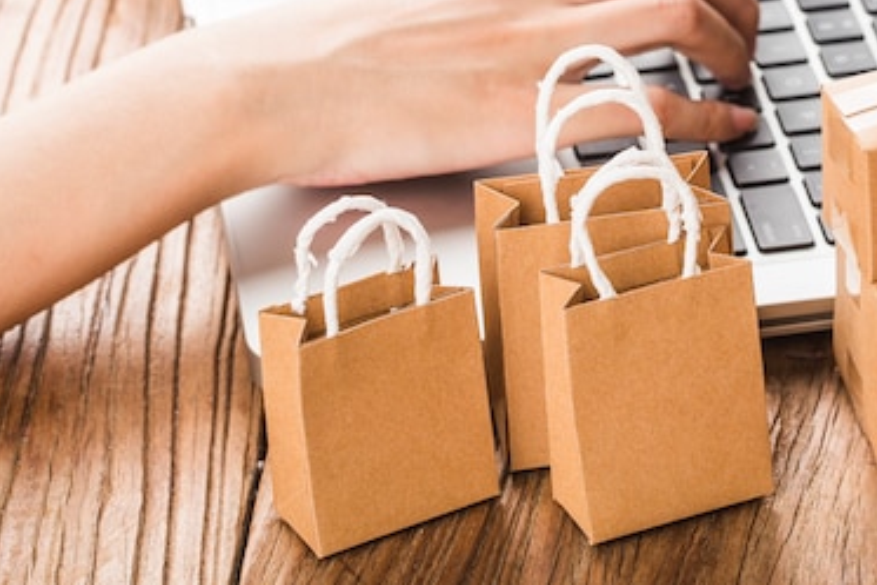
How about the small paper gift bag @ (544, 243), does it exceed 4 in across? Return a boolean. False
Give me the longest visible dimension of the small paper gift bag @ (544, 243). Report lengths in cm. 12.6 cm
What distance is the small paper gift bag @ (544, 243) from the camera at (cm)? 81.7 cm
